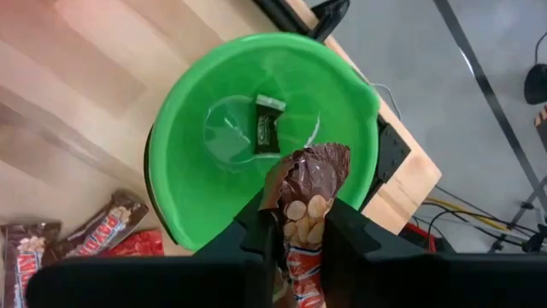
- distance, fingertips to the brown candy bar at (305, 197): 3 centimeters
